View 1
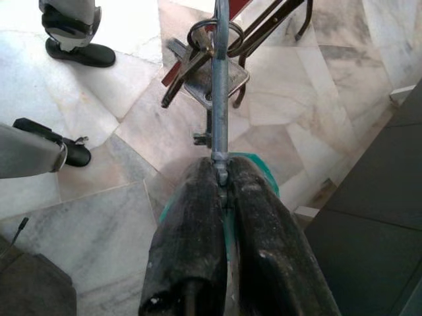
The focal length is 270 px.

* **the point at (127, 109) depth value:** 83.0 centimetres
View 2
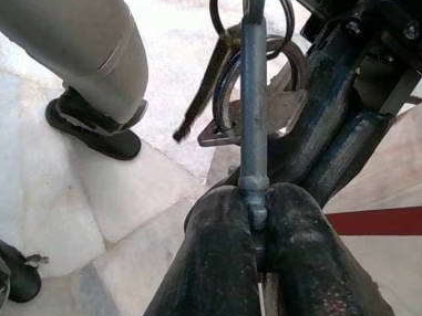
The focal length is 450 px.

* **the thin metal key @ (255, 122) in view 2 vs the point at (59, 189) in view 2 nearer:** the thin metal key @ (255, 122) in view 2
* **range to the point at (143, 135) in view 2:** 88.5 centimetres
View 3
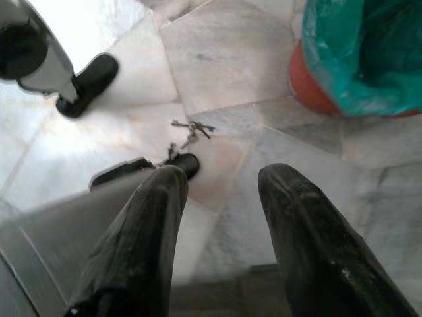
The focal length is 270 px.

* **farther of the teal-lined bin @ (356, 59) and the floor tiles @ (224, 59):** the floor tiles
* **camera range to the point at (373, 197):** 64.3 centimetres
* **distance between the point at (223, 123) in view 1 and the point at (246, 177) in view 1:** 2.7 centimetres
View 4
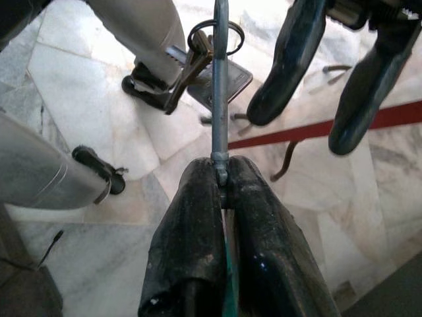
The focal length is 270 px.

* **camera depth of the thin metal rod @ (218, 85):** 10.2 centimetres
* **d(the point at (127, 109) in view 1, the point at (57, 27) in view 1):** 38.0 centimetres
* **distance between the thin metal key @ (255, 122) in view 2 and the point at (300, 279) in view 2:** 4.2 centimetres
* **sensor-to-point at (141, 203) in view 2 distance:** 85.4 centimetres
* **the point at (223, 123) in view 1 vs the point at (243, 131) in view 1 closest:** the point at (223, 123) in view 1
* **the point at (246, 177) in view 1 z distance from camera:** 7.9 centimetres
